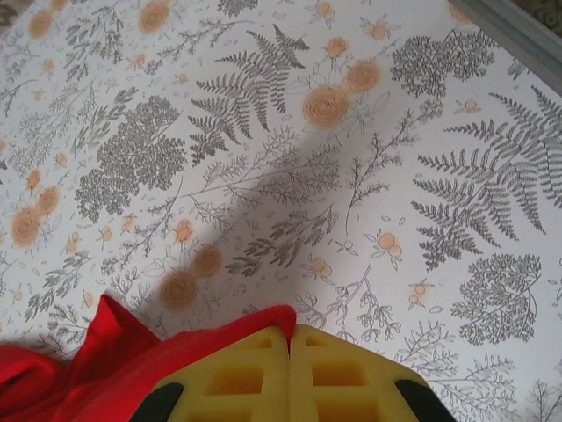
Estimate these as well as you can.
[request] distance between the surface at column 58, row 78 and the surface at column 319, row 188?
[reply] 14.1 inches.
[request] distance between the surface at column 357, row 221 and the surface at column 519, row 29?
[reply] 7.7 inches.
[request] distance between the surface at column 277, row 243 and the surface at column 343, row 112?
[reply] 5.0 inches.
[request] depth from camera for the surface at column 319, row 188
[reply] 11.6 inches.
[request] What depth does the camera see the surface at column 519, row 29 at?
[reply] 10.4 inches.
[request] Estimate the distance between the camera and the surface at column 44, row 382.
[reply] 13.1 inches.
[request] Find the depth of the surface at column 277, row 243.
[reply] 11.7 inches.
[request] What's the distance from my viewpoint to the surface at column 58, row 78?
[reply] 16.3 inches.
